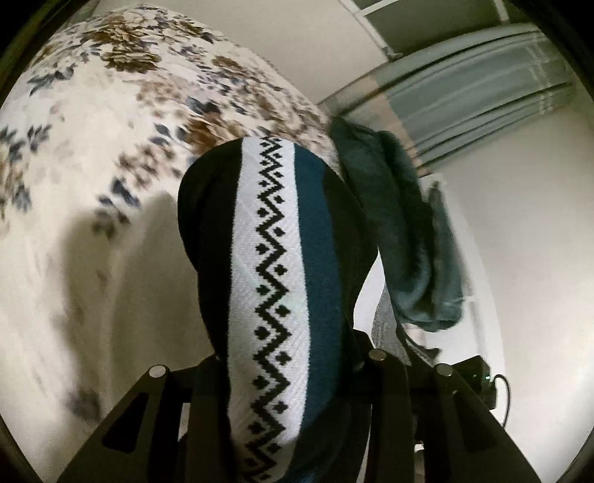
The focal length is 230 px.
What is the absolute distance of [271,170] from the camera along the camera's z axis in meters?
0.09

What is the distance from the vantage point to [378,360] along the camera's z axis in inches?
2.82

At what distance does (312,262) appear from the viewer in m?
0.08

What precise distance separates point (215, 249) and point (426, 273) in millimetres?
548

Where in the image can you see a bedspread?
[111,148]

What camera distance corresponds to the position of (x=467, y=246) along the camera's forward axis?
105.6 centimetres

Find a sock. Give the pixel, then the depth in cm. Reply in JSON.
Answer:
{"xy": [281, 282], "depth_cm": 7.1}

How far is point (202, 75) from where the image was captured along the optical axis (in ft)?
1.14

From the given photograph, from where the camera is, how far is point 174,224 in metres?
0.24

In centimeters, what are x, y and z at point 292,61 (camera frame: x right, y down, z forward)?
(-2.1, -90.0, 77.3)

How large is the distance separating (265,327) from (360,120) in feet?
4.11

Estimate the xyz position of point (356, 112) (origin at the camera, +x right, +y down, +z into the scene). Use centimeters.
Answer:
(30.8, -72.6, 97.3)

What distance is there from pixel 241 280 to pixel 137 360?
0.18 m

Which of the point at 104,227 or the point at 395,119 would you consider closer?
the point at 104,227

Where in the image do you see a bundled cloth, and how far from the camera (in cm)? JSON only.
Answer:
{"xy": [404, 237], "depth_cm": 53.4}

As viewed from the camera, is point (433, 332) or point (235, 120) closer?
point (235, 120)

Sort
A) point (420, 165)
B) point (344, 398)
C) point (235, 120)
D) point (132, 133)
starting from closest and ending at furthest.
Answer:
point (344, 398) → point (132, 133) → point (235, 120) → point (420, 165)

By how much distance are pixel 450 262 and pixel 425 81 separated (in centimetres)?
97.6

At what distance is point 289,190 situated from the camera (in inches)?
3.29

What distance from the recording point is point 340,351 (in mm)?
72
